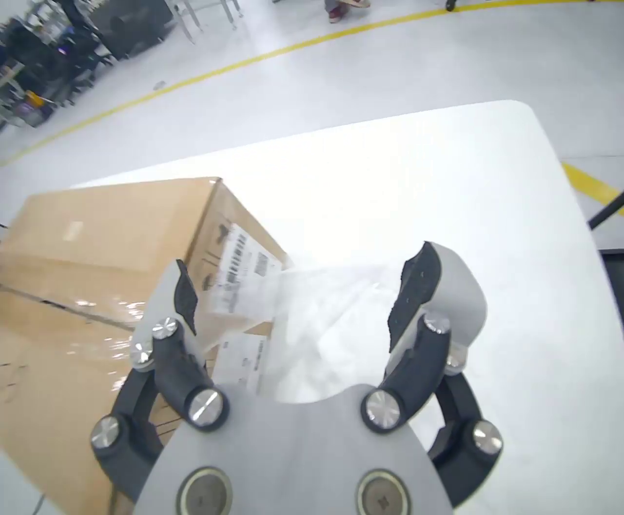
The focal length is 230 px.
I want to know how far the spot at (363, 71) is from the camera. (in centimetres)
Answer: 145.4 cm.
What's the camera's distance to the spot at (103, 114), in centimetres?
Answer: 240.0 cm.
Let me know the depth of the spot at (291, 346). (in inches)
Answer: 11.0 in.
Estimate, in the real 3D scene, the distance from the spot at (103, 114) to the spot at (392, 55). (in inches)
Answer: 116.2 in.
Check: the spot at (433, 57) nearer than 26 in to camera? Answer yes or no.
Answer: No.
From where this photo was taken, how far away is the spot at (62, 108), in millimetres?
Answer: 2989 mm.
